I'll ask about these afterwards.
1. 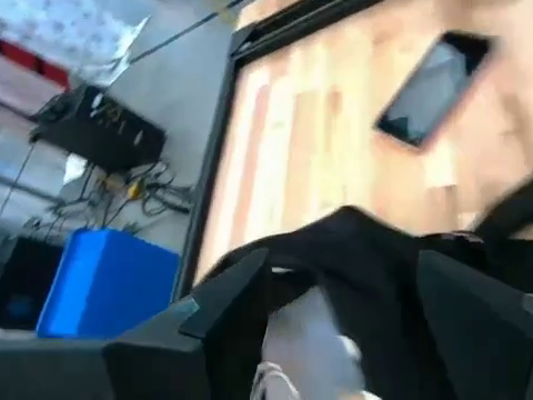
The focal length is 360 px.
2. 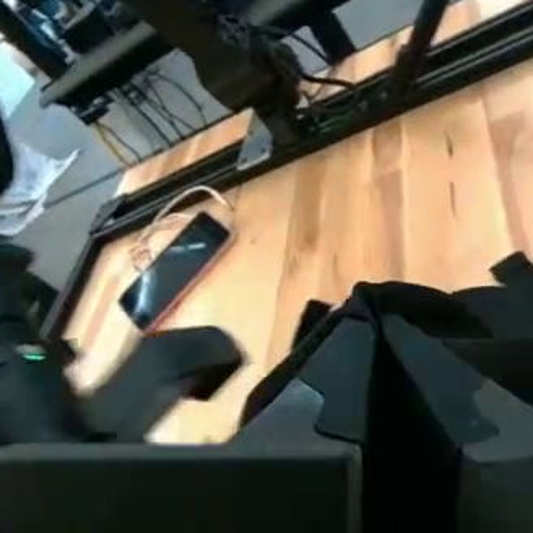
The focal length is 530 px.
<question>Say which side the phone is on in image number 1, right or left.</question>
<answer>right</answer>
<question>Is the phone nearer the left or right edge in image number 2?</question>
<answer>left</answer>
